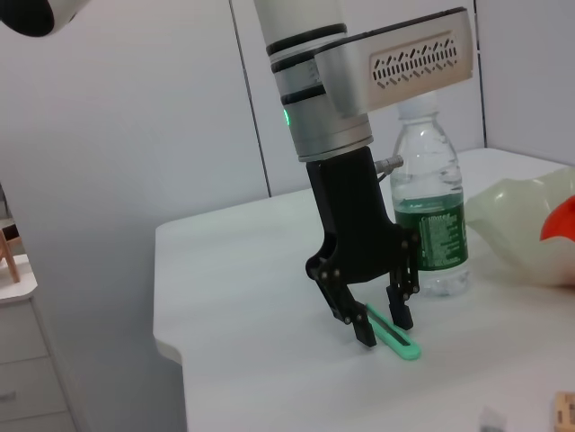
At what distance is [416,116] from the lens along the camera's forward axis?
1.461ft

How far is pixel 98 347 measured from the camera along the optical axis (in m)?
0.935

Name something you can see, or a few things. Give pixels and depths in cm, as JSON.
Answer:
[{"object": "bottle", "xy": [431, 216], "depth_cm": 45.4}]

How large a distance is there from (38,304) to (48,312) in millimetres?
479

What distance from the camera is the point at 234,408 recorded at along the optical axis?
383 millimetres

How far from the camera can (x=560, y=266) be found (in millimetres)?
429

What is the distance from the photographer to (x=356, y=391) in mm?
377

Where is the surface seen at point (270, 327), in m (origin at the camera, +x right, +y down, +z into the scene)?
(-0.020, 0.098, 0.486)

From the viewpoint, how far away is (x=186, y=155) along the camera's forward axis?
0.882 m

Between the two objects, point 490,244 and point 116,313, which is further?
point 116,313

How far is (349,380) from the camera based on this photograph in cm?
39.0

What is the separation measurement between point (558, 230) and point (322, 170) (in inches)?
8.82

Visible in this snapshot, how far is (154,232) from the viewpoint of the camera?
0.901m

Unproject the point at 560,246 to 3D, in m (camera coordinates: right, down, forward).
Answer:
(0.199, 0.021, 0.410)

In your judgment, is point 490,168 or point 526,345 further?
point 490,168

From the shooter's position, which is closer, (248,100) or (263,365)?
(263,365)

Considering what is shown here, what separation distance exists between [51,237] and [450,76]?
0.721 meters

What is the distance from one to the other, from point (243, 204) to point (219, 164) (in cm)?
7.8
